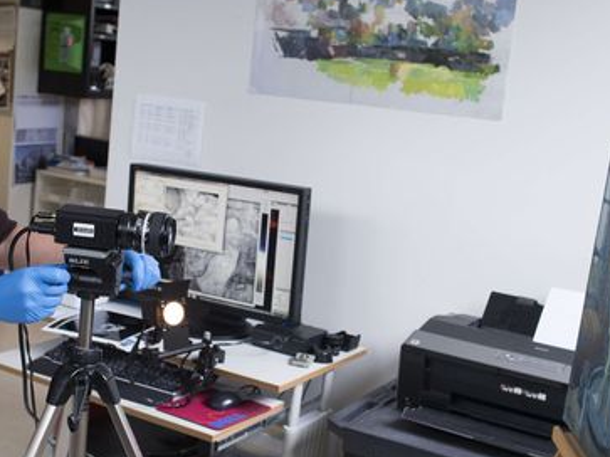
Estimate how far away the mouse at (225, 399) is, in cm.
237.4
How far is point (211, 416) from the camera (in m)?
2.324
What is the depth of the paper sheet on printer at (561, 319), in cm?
222.1
